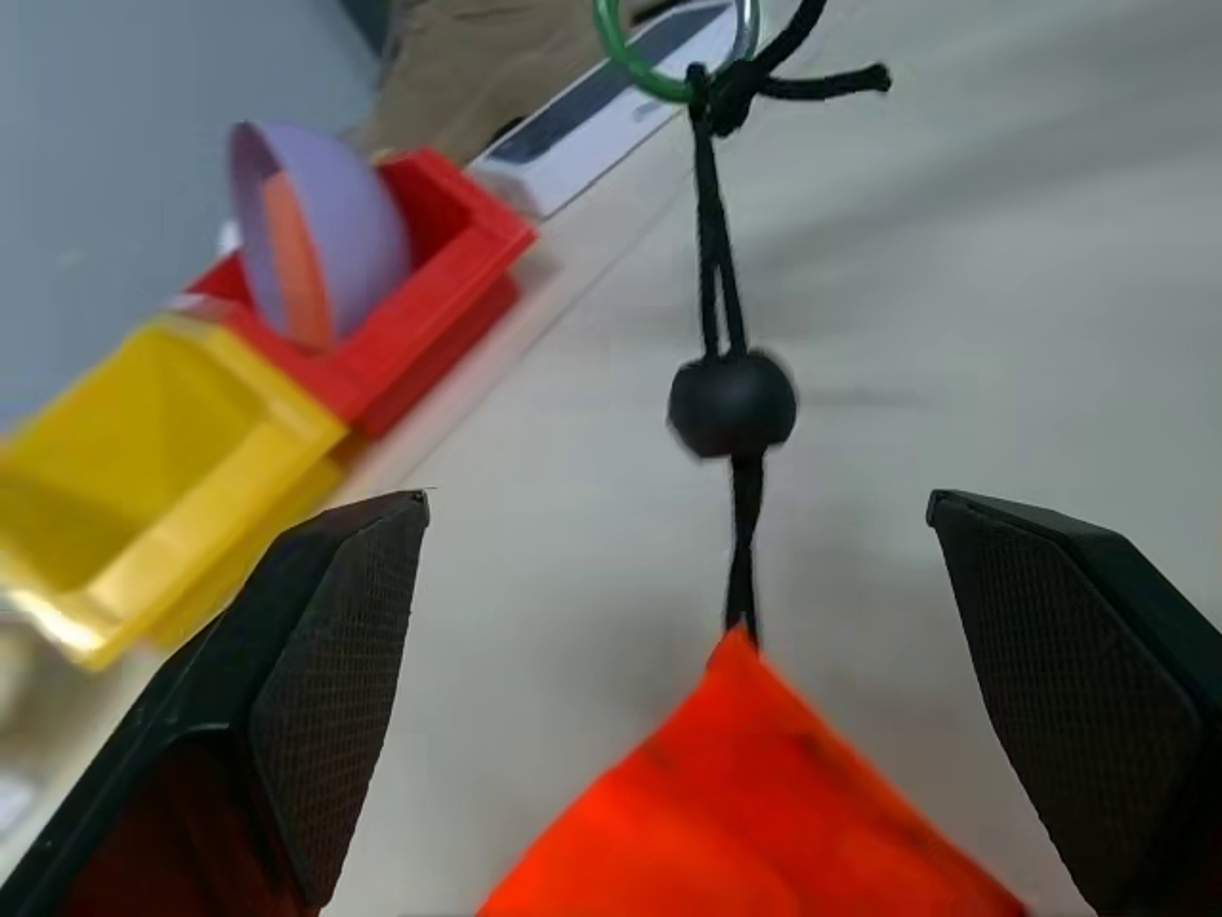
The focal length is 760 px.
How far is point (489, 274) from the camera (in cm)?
32.6
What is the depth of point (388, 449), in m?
0.32
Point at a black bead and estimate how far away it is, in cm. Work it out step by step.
Location: (732, 400)
Edge pixels: (668, 415), (795, 396)
Apparent span = sqrt((795 - 668)^2 + (415 - 396)^2) = 128 px
Actual span: about 1.9 cm
Distance from the camera = focal length * actual span / apparent span = 760 * 1.9 / 128 = 11.3 cm
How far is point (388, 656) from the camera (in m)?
0.09
